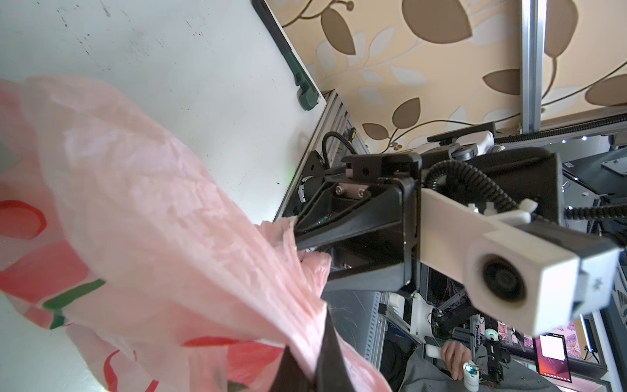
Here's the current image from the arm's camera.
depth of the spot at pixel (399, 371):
33.6 inches
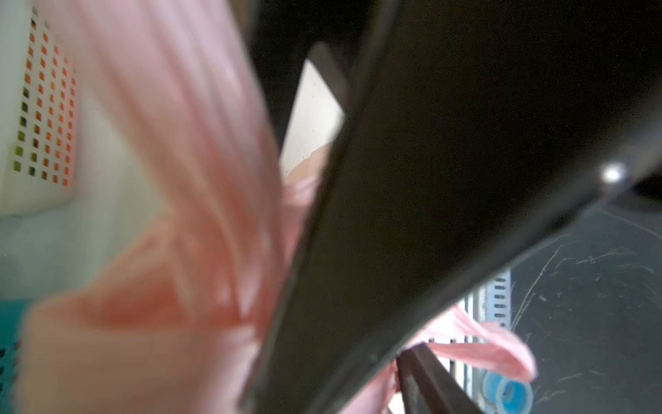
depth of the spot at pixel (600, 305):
12.9 inches
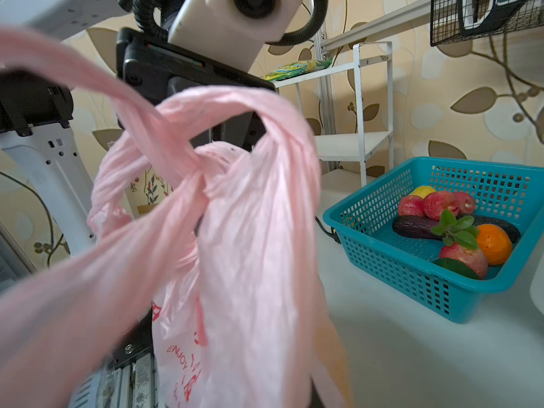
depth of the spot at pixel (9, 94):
10.5 inches
